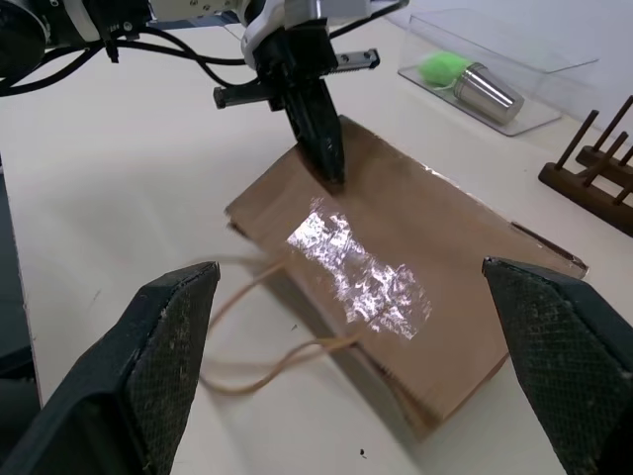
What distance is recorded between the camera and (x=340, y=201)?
0.911 feet

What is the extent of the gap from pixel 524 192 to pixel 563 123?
239mm

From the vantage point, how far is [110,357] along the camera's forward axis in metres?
0.061

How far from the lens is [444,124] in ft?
1.781

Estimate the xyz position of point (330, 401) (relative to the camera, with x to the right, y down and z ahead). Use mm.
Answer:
(12, 104, 247)

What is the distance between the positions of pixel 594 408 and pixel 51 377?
0.278m

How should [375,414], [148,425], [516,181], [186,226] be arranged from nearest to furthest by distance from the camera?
[148,425] → [375,414] → [186,226] → [516,181]

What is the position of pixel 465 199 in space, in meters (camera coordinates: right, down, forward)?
(0.103, -0.025, 0.262)

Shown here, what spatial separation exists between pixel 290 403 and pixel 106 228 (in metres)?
0.213

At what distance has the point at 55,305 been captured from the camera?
0.275m

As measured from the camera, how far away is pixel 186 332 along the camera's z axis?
79 millimetres

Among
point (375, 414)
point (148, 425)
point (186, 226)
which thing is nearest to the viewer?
point (148, 425)

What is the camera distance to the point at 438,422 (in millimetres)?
204

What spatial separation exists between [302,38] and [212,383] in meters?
0.227

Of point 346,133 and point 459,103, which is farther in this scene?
point 459,103

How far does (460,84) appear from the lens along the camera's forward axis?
1.893 feet

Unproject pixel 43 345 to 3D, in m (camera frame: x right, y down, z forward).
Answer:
(-0.176, 0.071, 0.254)

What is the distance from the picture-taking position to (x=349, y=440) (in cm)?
23.2

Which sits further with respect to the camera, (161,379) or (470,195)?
(470,195)

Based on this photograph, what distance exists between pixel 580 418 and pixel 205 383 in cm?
22.1

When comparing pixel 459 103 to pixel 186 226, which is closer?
pixel 186 226

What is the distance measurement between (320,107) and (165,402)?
23.8 cm

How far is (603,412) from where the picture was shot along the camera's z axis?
61mm
